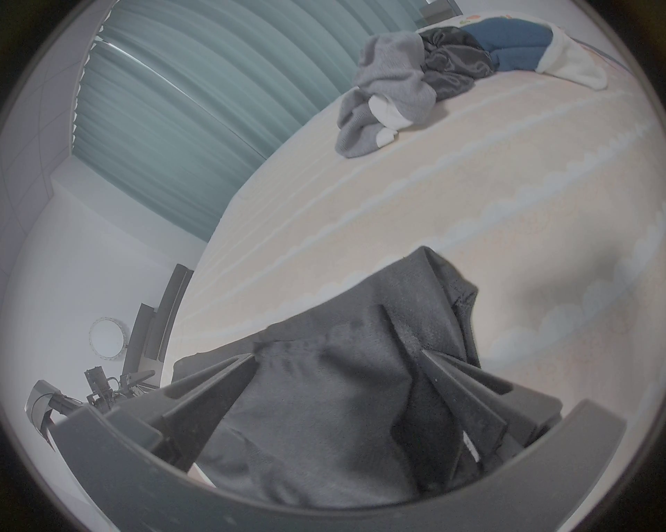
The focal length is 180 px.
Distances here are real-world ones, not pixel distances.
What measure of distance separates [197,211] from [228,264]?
6.209 feet

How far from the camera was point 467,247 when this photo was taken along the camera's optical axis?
3.84 inches

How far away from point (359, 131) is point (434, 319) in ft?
0.902

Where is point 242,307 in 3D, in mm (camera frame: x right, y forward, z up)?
(-138, 255, -64)

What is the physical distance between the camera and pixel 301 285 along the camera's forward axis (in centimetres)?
18.4

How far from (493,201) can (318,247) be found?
16.5 cm

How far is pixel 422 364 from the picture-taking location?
0.270 ft

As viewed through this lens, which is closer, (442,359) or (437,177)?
(442,359)

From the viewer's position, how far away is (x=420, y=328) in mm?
94

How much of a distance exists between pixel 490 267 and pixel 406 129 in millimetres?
220

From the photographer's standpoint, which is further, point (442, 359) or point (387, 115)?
point (387, 115)

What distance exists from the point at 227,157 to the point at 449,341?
169.8 cm

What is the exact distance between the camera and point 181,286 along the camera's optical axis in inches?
70.76

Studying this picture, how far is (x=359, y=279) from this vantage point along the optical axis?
0.465 feet

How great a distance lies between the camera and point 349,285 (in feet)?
0.476

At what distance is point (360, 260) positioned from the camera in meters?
0.150

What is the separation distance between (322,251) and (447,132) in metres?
0.195

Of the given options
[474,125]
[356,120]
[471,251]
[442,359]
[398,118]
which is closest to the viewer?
[442,359]

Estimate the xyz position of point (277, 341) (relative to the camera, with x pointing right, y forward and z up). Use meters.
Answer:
(-0.054, 0.164, -0.074)

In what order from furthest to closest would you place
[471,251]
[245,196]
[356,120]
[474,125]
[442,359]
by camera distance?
[245,196]
[356,120]
[474,125]
[471,251]
[442,359]

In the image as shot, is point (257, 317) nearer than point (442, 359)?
No

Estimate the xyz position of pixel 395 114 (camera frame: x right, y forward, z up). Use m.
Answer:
(0.082, 0.182, 0.196)

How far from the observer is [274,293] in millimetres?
211
